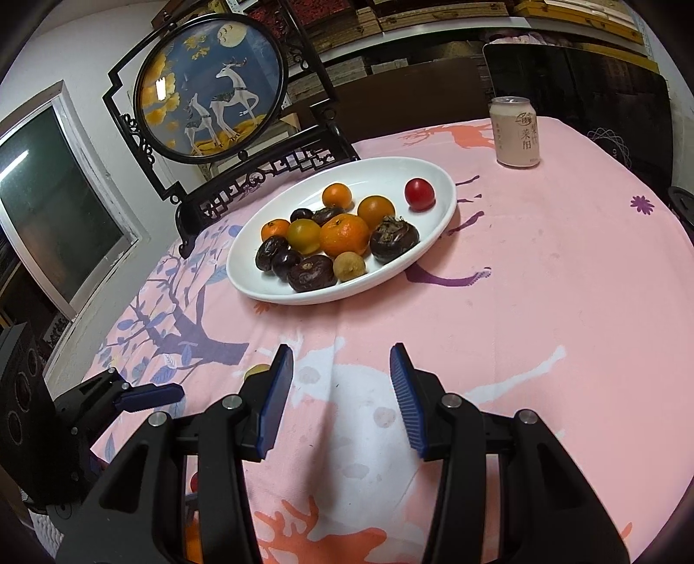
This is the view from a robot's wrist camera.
**Which has the lower depth value, the surface at <328, 284> or the surface at <116, 285>? Reply in plain English.**
The surface at <328, 284> is the nearer one.

**please estimate depth for the surface at <466, 165>
Reply in plain English.**
The surface at <466, 165> sits about 0.312 meters away.

**Which object lies further away from the lens, the surface at <176, 176> or the surface at <207, 415>? Reply in plain English.**
I'd go with the surface at <176, 176>.

**Please tell me the depth of the surface at <554, 351> as seen from the camera. Reply in plain English.**
I'd estimate 0.119 meters.

**Say the depth of the surface at <405, 457>. Reply in plain English.**
Looks like 0.118 meters.

**Let me check the distance from the surface at <116, 285> to the surface at <554, 351>. Reply in plain English.**
Looks like 1.503 meters.

**what is distance between the surface at <207, 415> and the surface at <405, 457>
Reply in plain English.**
Somewhere around 0.105 meters.

